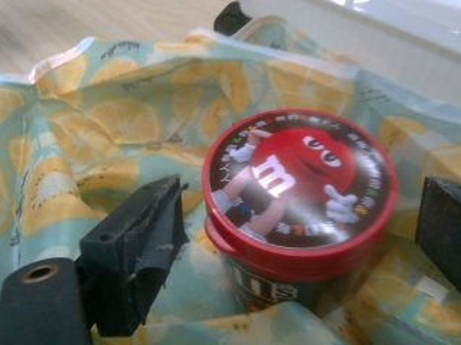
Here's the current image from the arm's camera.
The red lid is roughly 6 centimetres across.
